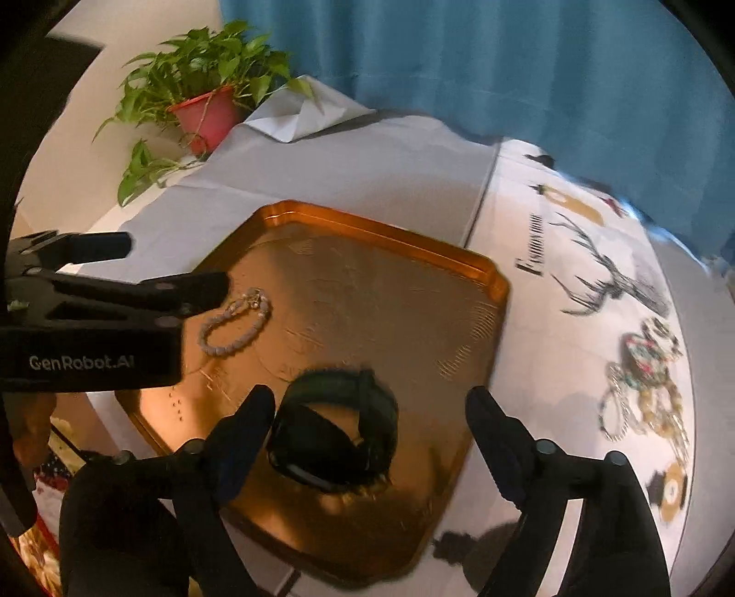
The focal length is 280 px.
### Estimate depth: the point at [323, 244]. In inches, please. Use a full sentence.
Seen from the camera, the point at [323, 244] lies at a depth of 10.1in.

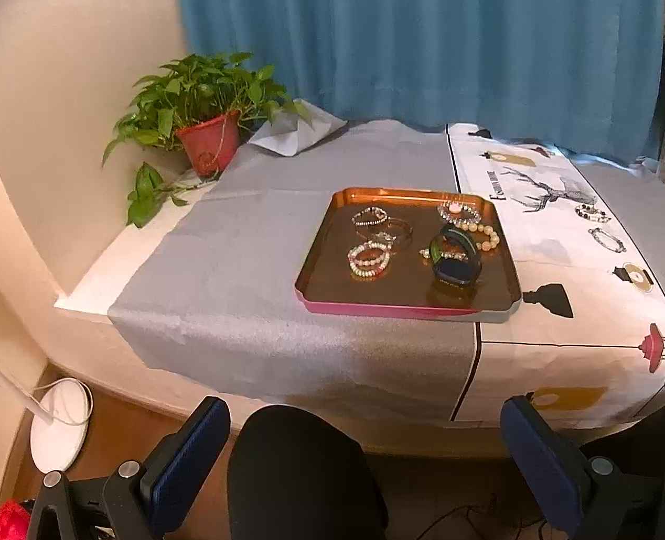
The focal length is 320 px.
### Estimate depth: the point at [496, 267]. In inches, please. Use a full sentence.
Seen from the camera, the point at [496, 267] lies at a depth of 14.3in.

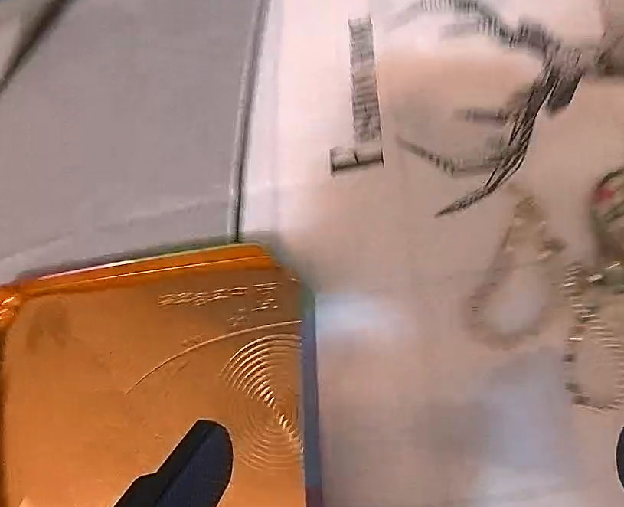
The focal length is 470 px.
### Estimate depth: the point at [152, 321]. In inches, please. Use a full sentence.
Seen from the camera, the point at [152, 321] lies at a depth of 9.7in.

